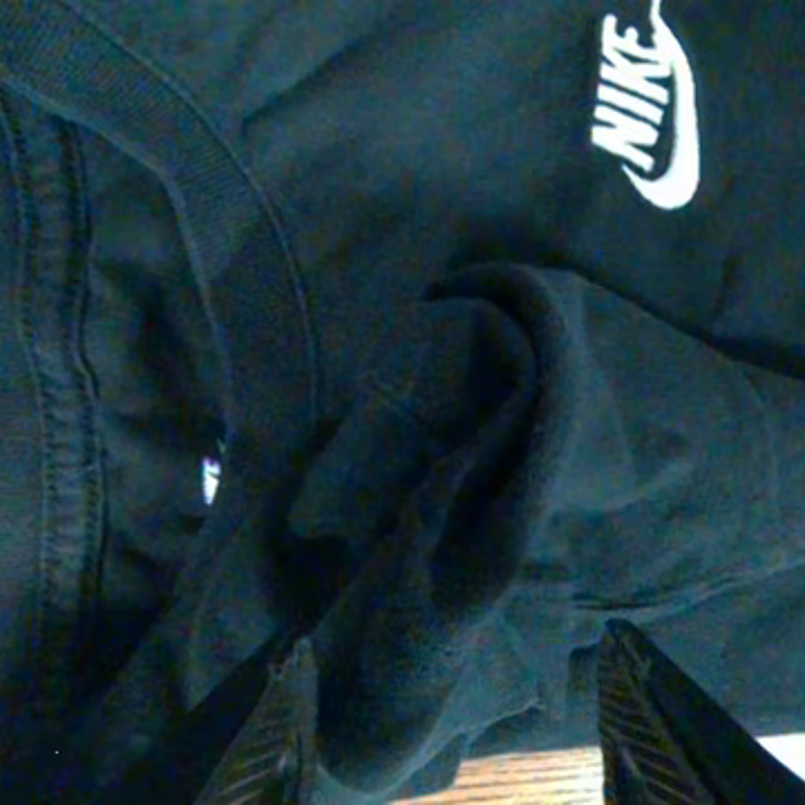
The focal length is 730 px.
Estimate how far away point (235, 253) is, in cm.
13.9
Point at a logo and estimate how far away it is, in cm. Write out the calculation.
Position in the image: (647, 77)
Opposite edges: (598, 105), (696, 105)
Size in pixels = 696 - 598 = 98 px
Real size ≈ 2.1 cm
Distance = focal length · real size / size in pixels = 730 · 2.1 / 98 = 15.6 cm
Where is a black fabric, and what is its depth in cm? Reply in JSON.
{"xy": [761, 421], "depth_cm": 15.6}
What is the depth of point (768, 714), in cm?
16.5
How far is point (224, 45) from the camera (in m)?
0.14
